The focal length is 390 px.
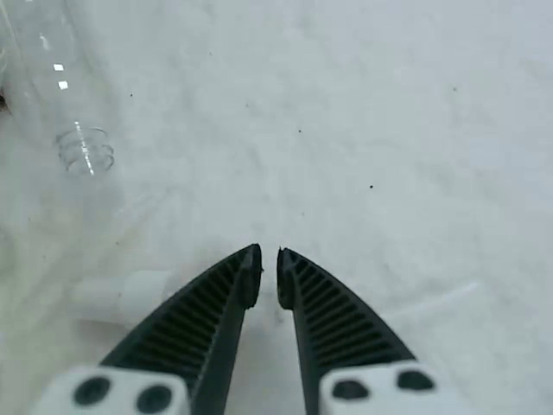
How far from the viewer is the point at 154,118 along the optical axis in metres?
0.18

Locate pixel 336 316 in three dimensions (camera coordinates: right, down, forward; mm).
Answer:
(13, 28, 100)

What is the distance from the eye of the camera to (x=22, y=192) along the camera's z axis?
0.18m

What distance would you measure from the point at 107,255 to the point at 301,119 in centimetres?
10.2

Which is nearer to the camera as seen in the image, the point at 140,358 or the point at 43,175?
the point at 140,358

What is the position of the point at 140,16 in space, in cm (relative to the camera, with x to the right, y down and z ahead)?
(-7.1, -9.4, 19.3)

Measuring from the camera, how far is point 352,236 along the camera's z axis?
0.16m

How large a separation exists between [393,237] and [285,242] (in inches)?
1.72

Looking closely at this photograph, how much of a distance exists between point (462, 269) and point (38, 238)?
179 mm

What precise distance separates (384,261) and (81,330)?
0.417 ft

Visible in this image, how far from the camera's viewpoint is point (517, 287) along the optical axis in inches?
5.80

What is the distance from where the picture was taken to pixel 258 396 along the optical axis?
0.487ft

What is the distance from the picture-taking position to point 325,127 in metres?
0.17

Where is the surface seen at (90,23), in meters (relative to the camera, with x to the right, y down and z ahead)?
(-0.097, -0.092, 0.195)

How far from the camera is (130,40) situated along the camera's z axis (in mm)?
190

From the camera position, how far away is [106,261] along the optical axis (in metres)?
0.17

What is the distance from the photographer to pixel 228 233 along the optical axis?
0.538 ft

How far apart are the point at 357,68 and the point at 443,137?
1.91 inches

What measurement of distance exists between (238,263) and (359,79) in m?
0.10

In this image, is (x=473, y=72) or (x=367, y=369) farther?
(x=473, y=72)
